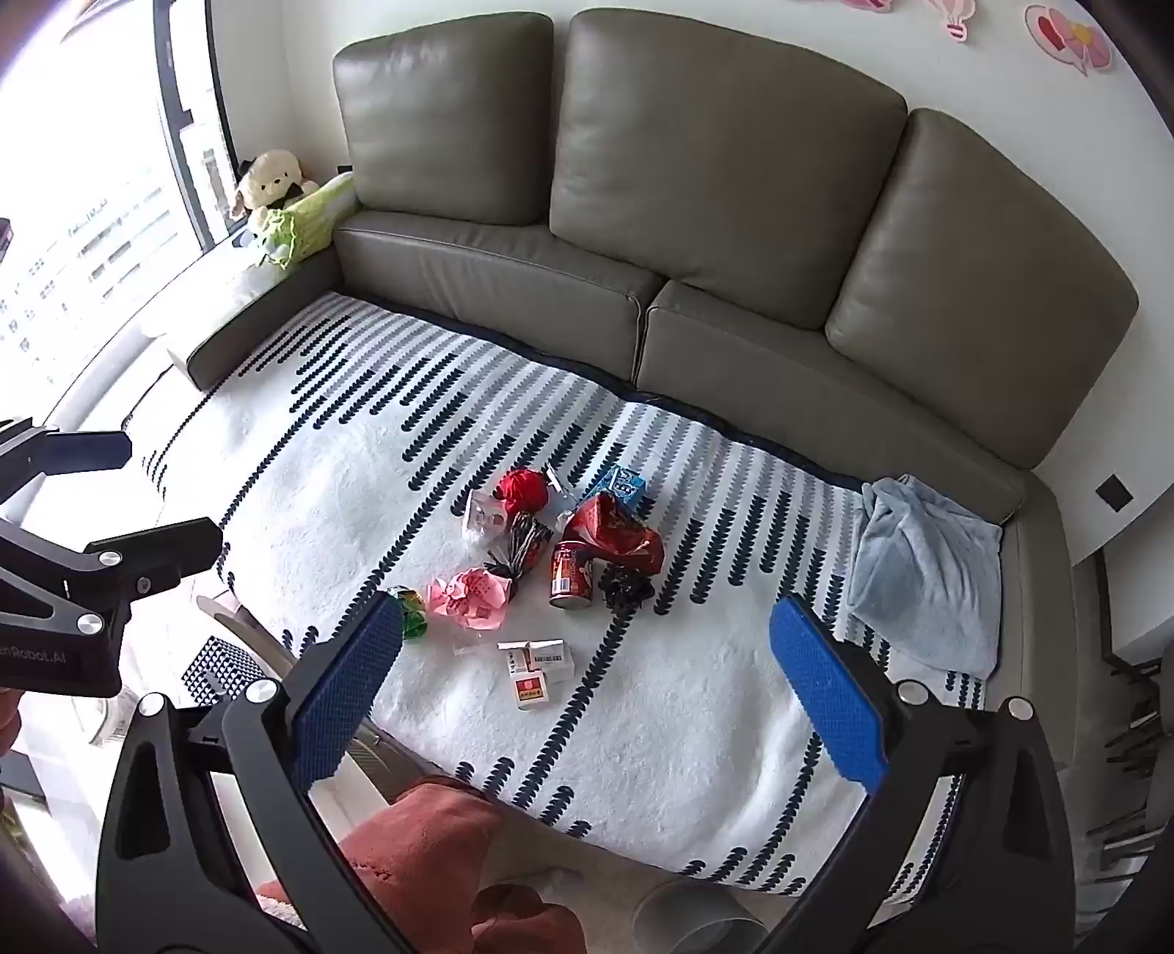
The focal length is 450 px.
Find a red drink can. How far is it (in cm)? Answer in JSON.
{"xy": [572, 568], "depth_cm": 64.2}
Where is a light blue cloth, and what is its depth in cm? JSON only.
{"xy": [927, 577], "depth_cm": 62.0}
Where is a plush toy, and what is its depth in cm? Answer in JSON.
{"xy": [271, 180], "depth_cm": 91.4}
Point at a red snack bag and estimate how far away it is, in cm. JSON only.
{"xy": [613, 538], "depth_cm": 62.4}
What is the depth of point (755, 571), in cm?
70.2
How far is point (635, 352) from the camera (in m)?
0.877
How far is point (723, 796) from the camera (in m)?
0.503
